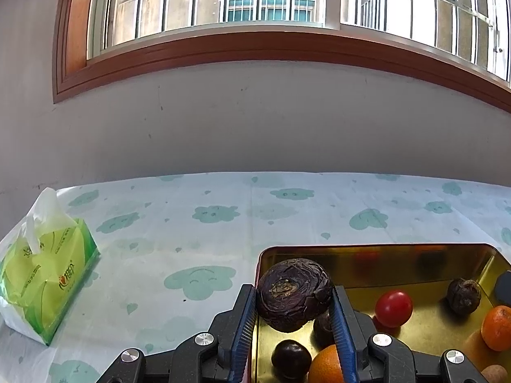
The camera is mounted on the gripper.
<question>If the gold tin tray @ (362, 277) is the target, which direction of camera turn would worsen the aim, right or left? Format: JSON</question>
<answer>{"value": "left"}</answer>
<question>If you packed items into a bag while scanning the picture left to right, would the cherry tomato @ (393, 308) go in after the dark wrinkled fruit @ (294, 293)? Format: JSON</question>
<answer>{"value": "yes"}</answer>
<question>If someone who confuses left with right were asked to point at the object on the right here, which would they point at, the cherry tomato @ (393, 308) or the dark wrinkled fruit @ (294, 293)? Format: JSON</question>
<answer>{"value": "the dark wrinkled fruit"}</answer>
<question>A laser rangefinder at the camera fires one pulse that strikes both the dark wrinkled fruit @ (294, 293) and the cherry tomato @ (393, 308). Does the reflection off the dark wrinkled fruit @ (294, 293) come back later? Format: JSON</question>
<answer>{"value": "no"}</answer>
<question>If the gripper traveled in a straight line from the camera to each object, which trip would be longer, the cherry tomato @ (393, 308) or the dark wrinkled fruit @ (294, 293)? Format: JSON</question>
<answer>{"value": "the cherry tomato"}</answer>
